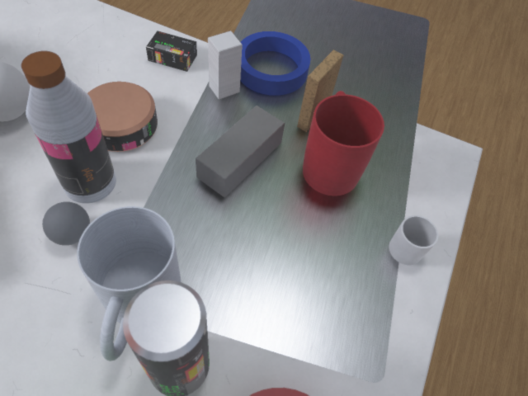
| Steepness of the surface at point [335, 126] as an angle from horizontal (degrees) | 89° |
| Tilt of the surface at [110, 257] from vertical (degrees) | 0° |
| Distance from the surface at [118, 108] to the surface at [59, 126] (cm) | 13.4 cm |
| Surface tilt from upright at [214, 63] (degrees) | 0° |
